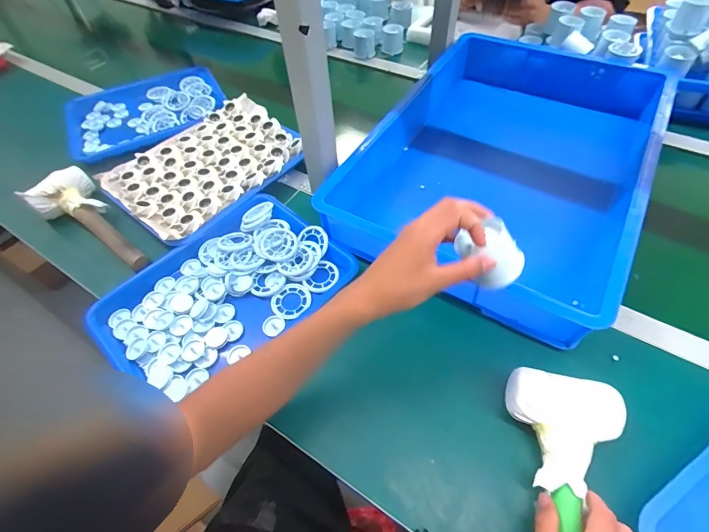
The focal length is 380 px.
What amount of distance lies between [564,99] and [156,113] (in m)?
0.91

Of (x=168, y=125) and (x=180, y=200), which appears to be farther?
(x=168, y=125)

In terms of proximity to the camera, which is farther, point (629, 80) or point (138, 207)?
point (629, 80)

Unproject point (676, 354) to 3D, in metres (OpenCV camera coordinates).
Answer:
(0.398, 0.108, 0.466)

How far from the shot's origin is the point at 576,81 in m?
0.79

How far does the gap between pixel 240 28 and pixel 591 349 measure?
4.154ft

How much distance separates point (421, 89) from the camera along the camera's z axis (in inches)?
28.42

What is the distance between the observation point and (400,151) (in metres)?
0.74

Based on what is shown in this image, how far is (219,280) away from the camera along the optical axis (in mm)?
570

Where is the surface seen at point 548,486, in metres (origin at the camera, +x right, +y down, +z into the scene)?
(0.196, 0.223, 0.382)

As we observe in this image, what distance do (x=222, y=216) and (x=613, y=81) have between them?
792mm

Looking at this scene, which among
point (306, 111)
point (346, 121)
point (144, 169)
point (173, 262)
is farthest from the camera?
point (346, 121)

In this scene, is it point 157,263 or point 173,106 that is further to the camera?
point 173,106

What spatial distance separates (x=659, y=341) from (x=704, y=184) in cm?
106.4

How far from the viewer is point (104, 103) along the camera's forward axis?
2.986 feet

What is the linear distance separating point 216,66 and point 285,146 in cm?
71.2

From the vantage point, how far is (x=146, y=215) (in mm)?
639

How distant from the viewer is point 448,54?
0.77 meters

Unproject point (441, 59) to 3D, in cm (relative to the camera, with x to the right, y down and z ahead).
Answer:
(17.3, -41.0, 75.2)

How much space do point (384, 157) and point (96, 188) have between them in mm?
555

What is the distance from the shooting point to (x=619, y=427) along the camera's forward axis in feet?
1.32

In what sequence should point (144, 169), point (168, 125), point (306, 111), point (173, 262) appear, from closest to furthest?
point (306, 111) → point (173, 262) → point (144, 169) → point (168, 125)

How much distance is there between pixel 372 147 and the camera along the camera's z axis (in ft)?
2.12
